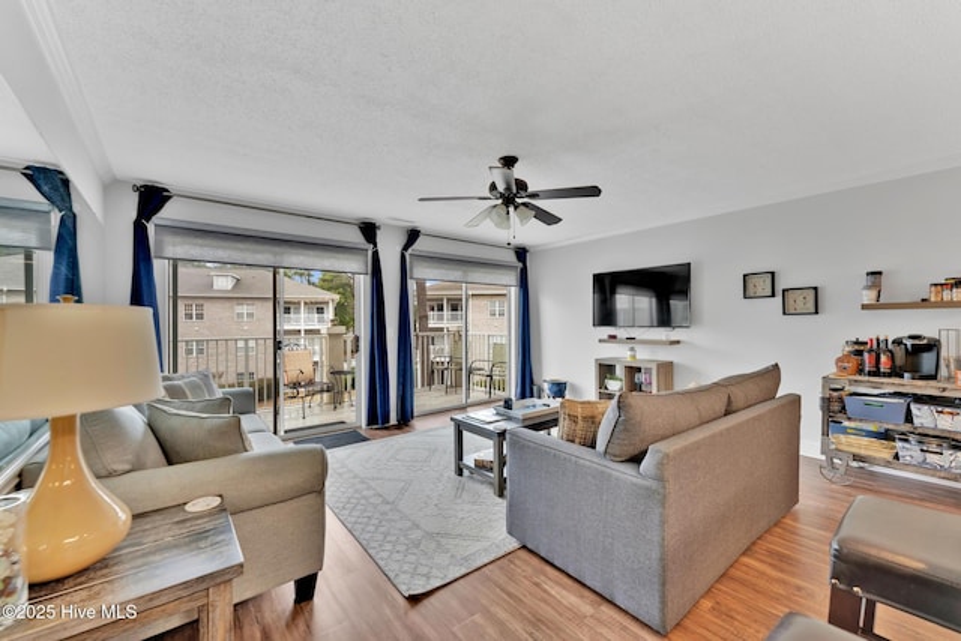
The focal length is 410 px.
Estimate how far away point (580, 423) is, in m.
2.037
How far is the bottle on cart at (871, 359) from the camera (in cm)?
303.9
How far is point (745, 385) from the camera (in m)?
2.352
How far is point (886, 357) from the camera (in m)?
2.967
